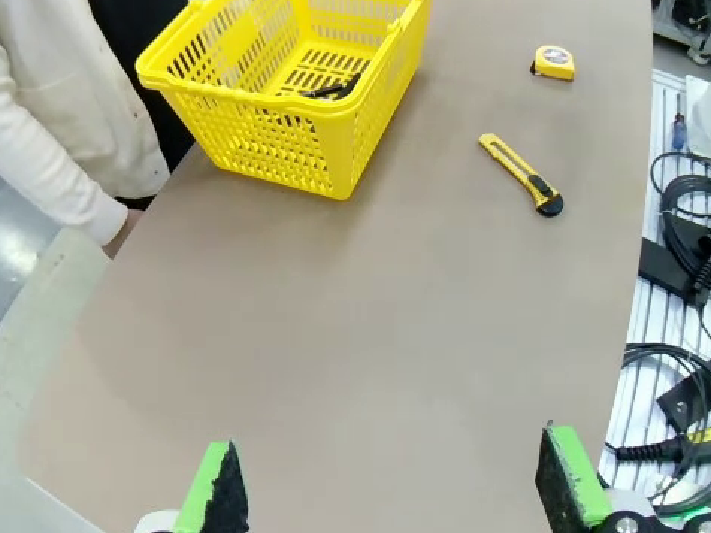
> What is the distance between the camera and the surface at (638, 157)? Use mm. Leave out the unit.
653
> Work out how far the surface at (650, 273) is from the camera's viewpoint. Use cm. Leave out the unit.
71.2
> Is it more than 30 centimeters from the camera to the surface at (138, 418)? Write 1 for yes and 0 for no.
1
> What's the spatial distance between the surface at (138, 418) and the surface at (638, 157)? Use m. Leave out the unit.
0.698
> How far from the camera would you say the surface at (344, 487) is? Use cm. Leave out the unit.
47.9
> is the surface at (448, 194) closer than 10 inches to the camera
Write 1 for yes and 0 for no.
0
